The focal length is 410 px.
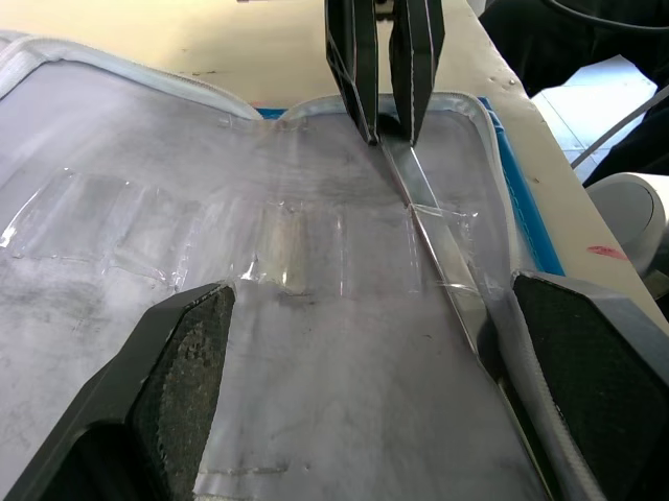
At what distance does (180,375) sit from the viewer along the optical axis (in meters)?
0.068

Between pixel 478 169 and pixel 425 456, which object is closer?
pixel 425 456

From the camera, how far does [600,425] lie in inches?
2.64

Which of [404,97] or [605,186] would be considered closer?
[404,97]

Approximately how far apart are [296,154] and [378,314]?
7.0cm

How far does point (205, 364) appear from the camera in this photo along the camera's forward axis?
8.1 cm

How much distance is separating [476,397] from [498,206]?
61mm

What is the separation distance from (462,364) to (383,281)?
0.029 m

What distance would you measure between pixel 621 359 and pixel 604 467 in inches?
0.75

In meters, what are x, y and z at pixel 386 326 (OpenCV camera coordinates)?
(0.012, 0.018, 0.099)

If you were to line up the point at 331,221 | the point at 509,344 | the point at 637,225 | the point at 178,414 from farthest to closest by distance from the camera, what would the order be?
1. the point at 637,225
2. the point at 331,221
3. the point at 509,344
4. the point at 178,414

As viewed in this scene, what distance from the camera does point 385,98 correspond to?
0.162 meters

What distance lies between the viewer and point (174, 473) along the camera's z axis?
65 millimetres

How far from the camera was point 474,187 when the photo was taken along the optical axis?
0.424ft

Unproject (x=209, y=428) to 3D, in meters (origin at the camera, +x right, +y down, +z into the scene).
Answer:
(-0.025, 0.036, 0.081)

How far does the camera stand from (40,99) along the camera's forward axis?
0.467ft

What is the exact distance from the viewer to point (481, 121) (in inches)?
5.94

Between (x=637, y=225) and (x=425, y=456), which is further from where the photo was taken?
(x=637, y=225)

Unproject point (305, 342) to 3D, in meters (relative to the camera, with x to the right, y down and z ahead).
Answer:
(-0.007, 0.022, 0.097)

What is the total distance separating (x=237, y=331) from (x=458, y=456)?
0.055m

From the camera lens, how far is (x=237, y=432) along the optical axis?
0.082 meters

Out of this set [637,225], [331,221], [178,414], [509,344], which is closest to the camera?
[178,414]

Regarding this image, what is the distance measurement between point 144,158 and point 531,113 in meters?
0.148
